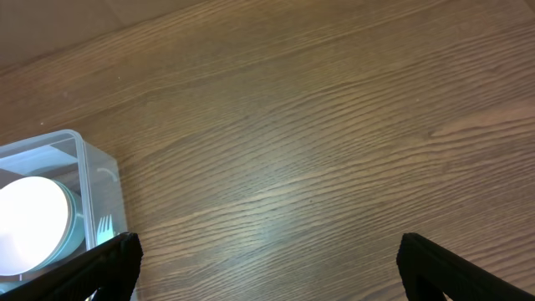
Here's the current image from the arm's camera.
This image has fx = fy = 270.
side offset the container near (53,155) (centimeters; count right as positive) = -29.4
gripper advance to level with the container near (53,155) (centimeters) = 25.9
